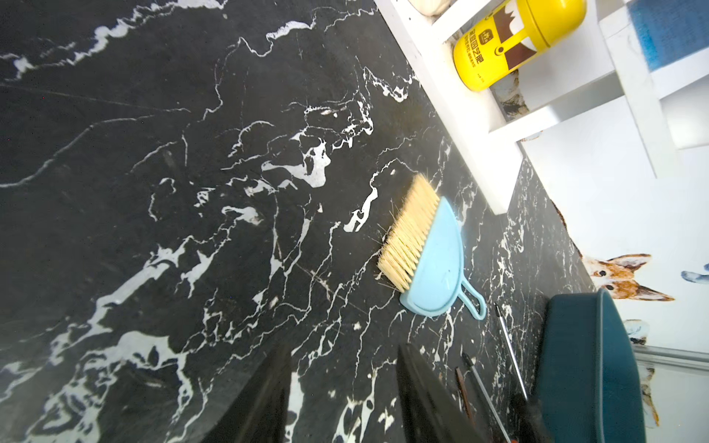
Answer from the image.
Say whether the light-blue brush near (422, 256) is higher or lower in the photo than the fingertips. higher
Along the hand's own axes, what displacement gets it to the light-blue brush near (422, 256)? right: 69 millimeters / down: 45 millimeters / forward: 126 millimeters
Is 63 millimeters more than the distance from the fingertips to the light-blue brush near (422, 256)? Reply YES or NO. NO
